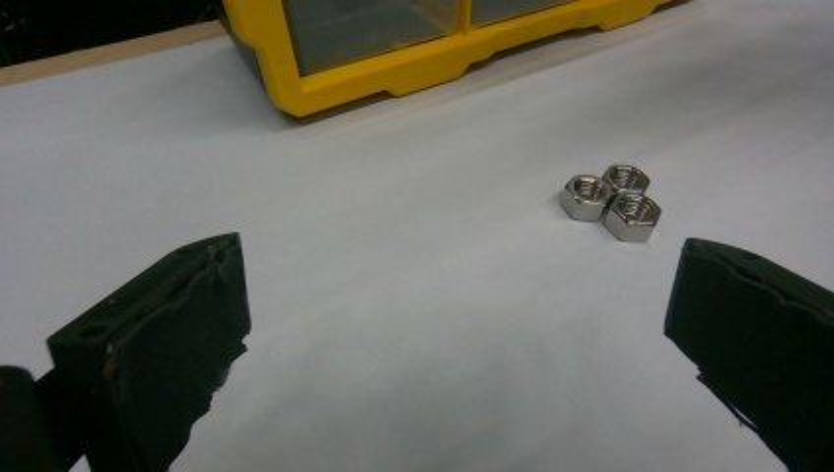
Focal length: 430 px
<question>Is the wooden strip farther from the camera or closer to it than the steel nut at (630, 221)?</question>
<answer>Farther</answer>
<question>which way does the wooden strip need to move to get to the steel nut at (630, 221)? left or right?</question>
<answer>Right</answer>
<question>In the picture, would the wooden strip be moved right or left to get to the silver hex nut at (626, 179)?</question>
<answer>Right</answer>
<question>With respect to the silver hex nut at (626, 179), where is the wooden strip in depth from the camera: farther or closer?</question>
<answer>Farther</answer>
